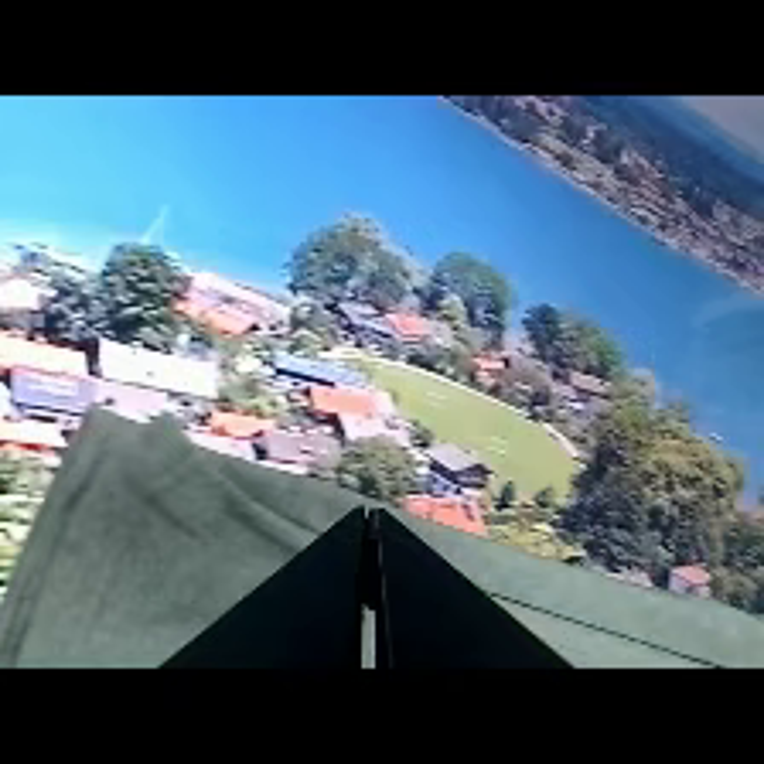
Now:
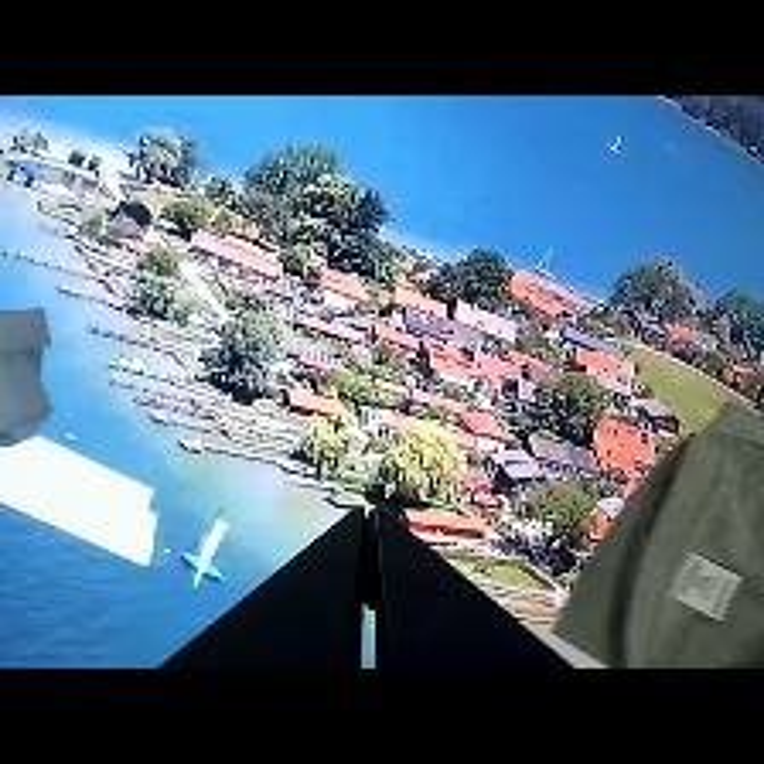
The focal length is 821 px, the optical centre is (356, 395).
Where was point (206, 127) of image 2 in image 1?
out of view
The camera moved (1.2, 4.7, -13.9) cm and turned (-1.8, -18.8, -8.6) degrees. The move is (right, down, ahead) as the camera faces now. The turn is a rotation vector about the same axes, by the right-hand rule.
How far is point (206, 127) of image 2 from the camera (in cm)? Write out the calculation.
In image 1: out of view, so can't triangulate
Estimated depth ~ 37.4 cm
